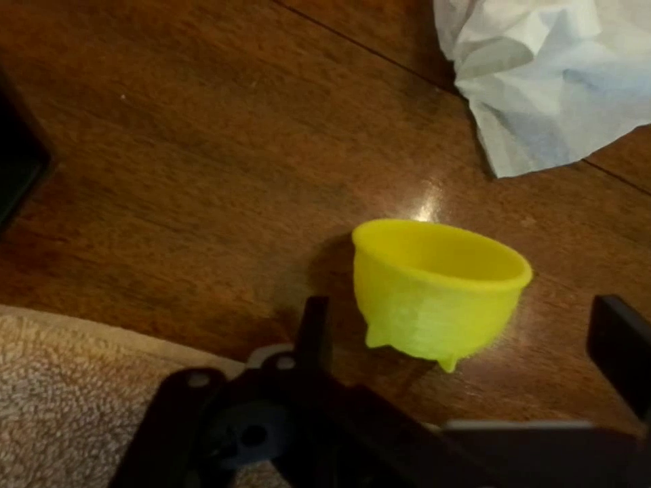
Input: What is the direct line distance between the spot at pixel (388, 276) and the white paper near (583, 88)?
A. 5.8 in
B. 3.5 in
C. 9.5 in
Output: A
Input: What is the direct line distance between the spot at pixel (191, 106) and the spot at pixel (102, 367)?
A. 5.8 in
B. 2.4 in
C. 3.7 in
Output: C
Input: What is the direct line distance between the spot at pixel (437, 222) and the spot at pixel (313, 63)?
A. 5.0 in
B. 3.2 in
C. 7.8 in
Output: B
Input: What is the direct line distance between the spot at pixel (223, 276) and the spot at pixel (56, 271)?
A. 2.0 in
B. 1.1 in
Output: A
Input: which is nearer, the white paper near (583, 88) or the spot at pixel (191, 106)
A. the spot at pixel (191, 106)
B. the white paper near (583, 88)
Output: A
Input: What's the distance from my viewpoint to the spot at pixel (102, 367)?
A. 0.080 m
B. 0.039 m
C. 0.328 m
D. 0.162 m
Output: D
